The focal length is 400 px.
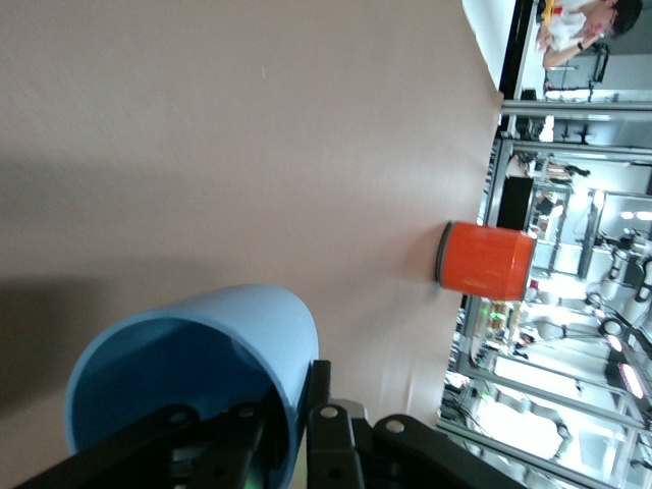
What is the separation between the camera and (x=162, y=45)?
23.5 cm

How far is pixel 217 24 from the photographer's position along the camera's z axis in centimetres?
26.7

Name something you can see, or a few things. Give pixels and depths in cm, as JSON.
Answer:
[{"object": "light-blue cup", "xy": [260, 331], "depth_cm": 13.4}, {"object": "grey lid", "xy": [442, 253], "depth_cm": 98.2}]

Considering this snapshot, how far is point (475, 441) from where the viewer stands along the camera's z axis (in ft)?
4.901

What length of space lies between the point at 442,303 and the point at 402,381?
325 millimetres

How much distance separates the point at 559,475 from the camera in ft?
4.413

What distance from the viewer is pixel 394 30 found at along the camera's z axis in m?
0.518

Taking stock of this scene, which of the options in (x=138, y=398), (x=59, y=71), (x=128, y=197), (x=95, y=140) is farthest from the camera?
(x=128, y=197)

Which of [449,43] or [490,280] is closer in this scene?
[449,43]

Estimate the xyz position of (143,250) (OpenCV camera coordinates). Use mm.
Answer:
(-119, 1, 251)

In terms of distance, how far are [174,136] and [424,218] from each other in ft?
2.100

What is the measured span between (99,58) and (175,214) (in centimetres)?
10.0

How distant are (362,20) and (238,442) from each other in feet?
1.515

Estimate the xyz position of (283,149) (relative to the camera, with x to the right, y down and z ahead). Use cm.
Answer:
(-4.1, -9.1, 35.9)

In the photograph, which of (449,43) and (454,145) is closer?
(449,43)

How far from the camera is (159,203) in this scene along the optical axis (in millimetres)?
255

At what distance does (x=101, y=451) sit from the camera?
3.99 inches

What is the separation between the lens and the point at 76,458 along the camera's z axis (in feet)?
0.326
